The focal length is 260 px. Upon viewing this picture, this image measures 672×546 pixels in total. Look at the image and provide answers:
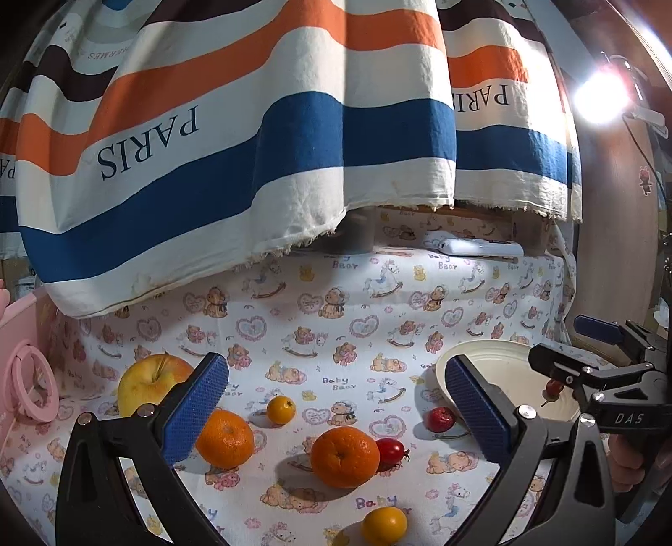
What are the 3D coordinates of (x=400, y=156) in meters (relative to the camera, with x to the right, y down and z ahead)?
(0.064, -0.121, 0.224)

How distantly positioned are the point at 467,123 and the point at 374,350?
0.363 m

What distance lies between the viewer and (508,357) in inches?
11.74

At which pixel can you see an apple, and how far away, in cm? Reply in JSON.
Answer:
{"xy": [147, 378], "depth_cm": 16.4}

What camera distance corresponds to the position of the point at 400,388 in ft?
0.905

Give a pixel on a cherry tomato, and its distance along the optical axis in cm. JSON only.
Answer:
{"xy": [391, 450], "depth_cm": 16.9}

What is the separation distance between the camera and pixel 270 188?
170 mm

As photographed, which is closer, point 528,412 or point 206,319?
point 528,412

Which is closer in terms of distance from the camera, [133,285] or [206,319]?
[133,285]

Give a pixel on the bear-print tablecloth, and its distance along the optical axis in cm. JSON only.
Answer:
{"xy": [336, 328], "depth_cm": 29.6}

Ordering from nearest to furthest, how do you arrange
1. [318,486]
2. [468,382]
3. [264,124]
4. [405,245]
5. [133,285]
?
[468,382]
[318,486]
[264,124]
[133,285]
[405,245]

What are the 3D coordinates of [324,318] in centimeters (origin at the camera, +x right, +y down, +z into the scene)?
(-1.1, 4.3, 29.0)

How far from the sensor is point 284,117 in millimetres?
159

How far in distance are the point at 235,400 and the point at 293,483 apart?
12.5 cm

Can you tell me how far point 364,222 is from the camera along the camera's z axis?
30.5 centimetres

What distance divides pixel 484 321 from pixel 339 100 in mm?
359

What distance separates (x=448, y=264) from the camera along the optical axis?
305 mm

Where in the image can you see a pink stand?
[30,382]

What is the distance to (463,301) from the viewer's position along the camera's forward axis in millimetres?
325

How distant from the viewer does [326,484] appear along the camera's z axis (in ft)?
0.499

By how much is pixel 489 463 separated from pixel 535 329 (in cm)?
32.8
